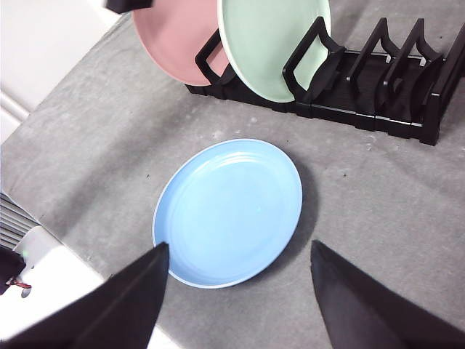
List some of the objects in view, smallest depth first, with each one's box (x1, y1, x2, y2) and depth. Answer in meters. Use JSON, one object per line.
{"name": "black dish rack", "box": [107, 0, 465, 145], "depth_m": 0.393}
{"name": "light blue plate", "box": [153, 139, 302, 289], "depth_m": 0.414}
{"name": "light green plate", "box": [218, 0, 331, 103], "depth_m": 0.417}
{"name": "pink plate", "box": [133, 0, 228, 86], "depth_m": 0.522}

